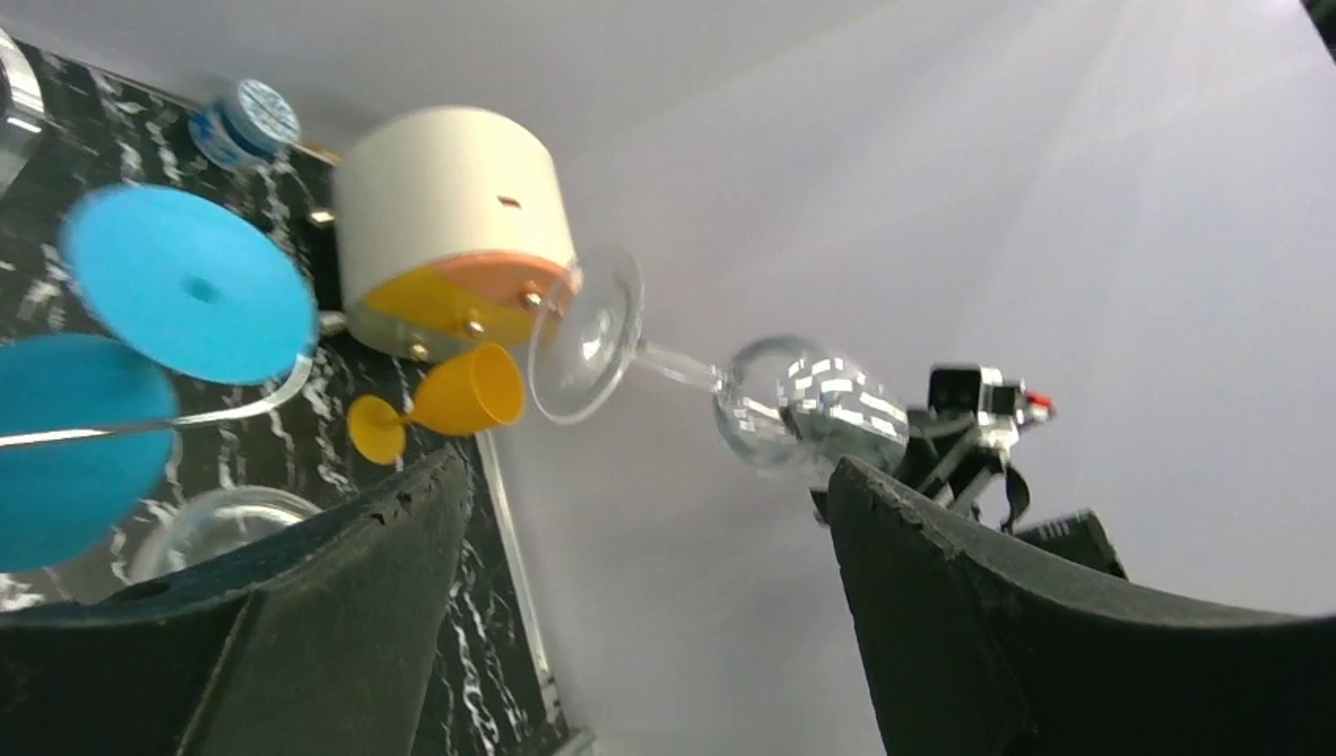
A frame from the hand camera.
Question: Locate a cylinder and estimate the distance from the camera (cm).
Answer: (449,221), 61.7cm

